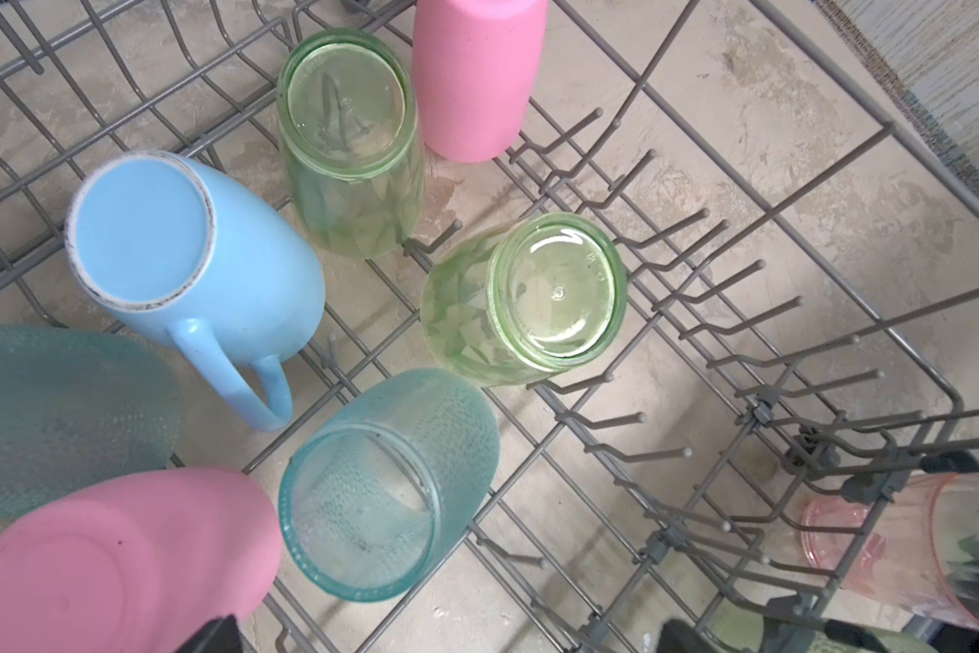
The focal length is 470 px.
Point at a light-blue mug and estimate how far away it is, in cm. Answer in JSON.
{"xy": [206, 262], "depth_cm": 17.6}
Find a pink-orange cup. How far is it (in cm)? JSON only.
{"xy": [938, 554], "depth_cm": 25.4}
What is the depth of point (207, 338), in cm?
19.1
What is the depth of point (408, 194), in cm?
25.2
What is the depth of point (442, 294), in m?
0.241
